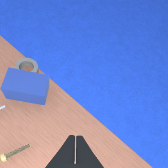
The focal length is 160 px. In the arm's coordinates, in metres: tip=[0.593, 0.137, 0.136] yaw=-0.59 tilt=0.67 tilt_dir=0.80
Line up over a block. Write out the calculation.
Block: at (25, 86)
Going straight down, the gripper lands at: (63, 156)
Offset right in the image: about -0.085 m
Offset up in the image: about 0.125 m
Image right, in the arm's axes = (cos(yaw), sin(yaw)) = (cos(-0.59), sin(-0.59)) = (0.831, -0.556)
Image up, in the arm's axes = (-sin(yaw), cos(yaw)) = (0.556, 0.831)
Move = offset right * image right + offset up * image up = -0.085 * (0.831, -0.556) + 0.125 * (0.556, 0.831) = (-0.001, 0.151) m
Target = tip + move = (0.593, 0.137) + (-0.001, 0.151) = (0.592, 0.288) m
Distance to move = sqrt((-0.001)^2 + 0.151^2) = 0.151 m
Already lined up (within 0.02 m)? 0.151 >= 0.02, so no
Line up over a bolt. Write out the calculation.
Bolt: at (12, 153)
Going straight down, the gripper lands at: (63, 156)
Offset right in the image: about -0.094 m
Offset up in the image: about 0.002 m
Image right, in the arm's axes = (cos(yaw), sin(yaw)) = (cos(-0.59), sin(-0.59)) = (0.831, -0.556)
Image up, in the arm's axes = (-sin(yaw), cos(yaw)) = (0.556, 0.831)
Move = offset right * image right + offset up * image up = -0.094 * (0.831, -0.556) + 0.002 * (0.556, 0.831) = (-0.077, 0.054) m
Target = tip + move = (0.593, 0.137) + (-0.077, 0.054) = (0.516, 0.191) m
Distance to move = sqrt((-0.077)^2 + 0.054^2) = 0.094 m
Already lined up (within 0.02 m)? 0.094 >= 0.02, so no
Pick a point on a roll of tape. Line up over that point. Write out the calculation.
Roll of tape: at (27, 63)
Going straight down, the gripper lands at: (63, 156)
Offset right in the image: about -0.096 m
Offset up in the image: about 0.205 m
Image right, in the arm's axes = (cos(yaw), sin(yaw)) = (cos(-0.59), sin(-0.59)) = (0.831, -0.556)
Image up, in the arm's axes = (-sin(yaw), cos(yaw)) = (0.556, 0.831)
Move = offset right * image right + offset up * image up = -0.096 * (0.831, -0.556) + 0.205 * (0.556, 0.831) = (0.034, 0.224) m
Target = tip + move = (0.593, 0.137) + (0.034, 0.224) = (0.627, 0.361) m
Distance to move = sqrt(0.034^2 + 0.224^2) = 0.227 m
Already lined up (within 0.02 m)? 0.227 >= 0.02, so no
